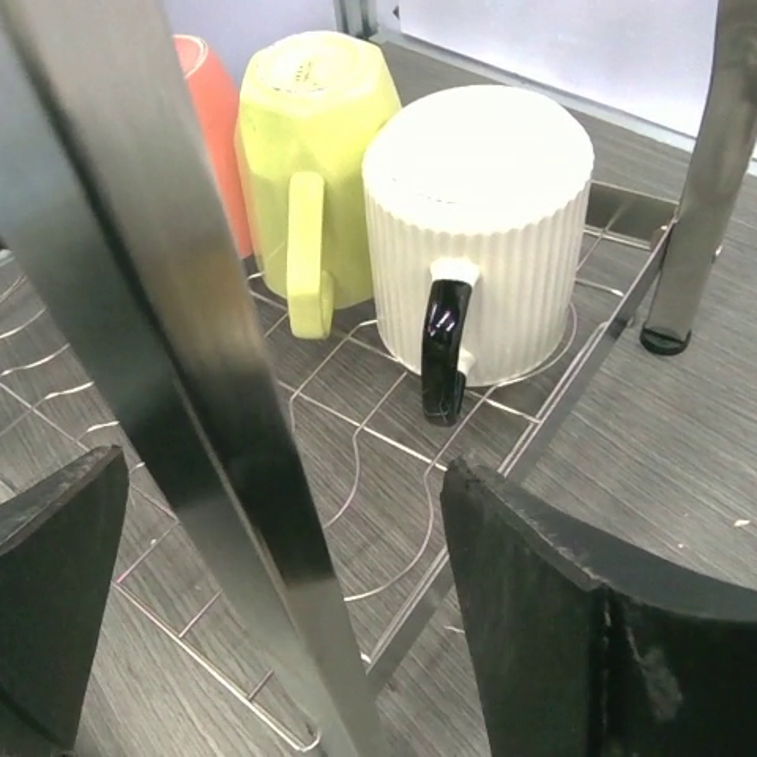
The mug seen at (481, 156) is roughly 8 centimeters across.
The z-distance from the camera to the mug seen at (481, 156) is 24 centimeters.
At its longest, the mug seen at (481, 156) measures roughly 12 centimeters.
